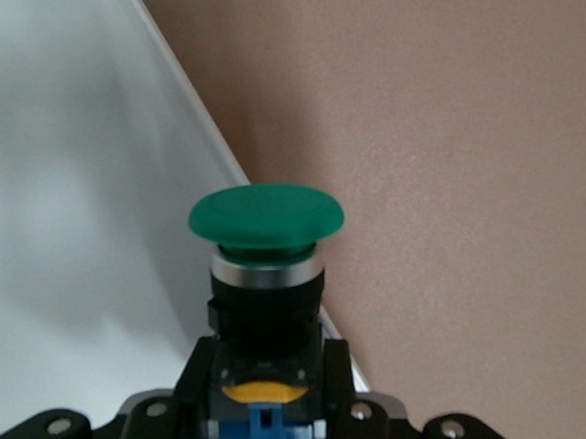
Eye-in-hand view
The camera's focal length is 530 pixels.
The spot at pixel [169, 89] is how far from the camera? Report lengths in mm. 219 mm
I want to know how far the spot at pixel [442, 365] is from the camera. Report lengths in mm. 252 mm
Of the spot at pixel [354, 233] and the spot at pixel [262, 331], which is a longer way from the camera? the spot at pixel [354, 233]
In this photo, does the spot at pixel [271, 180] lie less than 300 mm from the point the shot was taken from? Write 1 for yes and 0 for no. 1
